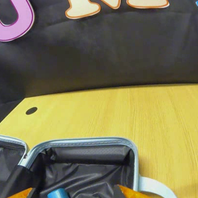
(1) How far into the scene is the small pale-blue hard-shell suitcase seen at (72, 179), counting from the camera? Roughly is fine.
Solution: 0.28 m or so.
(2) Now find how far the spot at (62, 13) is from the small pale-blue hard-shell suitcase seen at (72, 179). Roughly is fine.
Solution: Looks like 0.58 m.
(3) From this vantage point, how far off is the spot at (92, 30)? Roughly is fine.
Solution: Around 0.51 m.
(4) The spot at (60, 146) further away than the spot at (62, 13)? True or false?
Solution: False.
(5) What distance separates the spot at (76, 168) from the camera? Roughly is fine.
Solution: Approximately 0.31 m.
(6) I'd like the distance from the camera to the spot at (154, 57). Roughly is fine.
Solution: Somewhere near 0.54 m.
